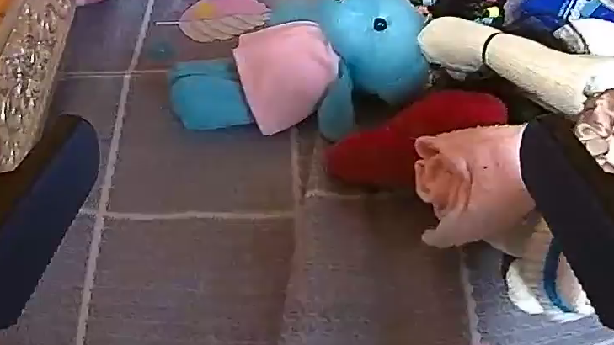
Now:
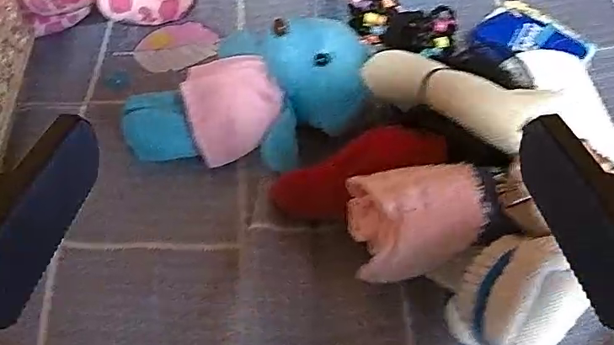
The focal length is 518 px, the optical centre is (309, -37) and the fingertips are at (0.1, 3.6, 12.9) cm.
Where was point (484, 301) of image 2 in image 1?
[555, 261]
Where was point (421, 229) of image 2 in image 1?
[488, 189]
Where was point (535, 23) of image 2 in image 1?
out of view
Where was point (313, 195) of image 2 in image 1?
[371, 161]
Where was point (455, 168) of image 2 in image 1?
[519, 129]
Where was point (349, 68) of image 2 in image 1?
[405, 34]
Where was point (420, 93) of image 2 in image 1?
[481, 57]
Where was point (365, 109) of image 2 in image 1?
[422, 75]
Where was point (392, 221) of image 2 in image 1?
[464, 180]
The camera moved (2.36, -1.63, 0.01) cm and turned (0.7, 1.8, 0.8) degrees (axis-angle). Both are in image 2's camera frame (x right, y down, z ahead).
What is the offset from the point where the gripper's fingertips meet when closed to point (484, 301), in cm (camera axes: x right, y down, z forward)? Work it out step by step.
Same point in image 1: (555, 261)
Lens distortion: too large to triangulate
Depth: about 15.5 cm
Right of the camera: about 6.5 cm
Down from the camera: about 12.6 cm
From the fingertips = (right, down, depth) - fingertips = (6.5, 12.6, 15.5) - (0.1, 3.6, 12.9) = (6.4, 9.0, 2.6) cm
Between the fingers? no
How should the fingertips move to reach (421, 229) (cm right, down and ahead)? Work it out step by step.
Same point in image 1: (488, 189)
Lens distortion: too large to triangulate
Depth: about 18.2 cm
Right of the camera: about 4.4 cm
Down from the camera: about 10.5 cm
From the fingertips = (right, down, depth) - fingertips = (4.4, 10.5, 18.2) - (0.1, 3.6, 12.9) = (4.3, 6.9, 5.3) cm
Between the fingers? no
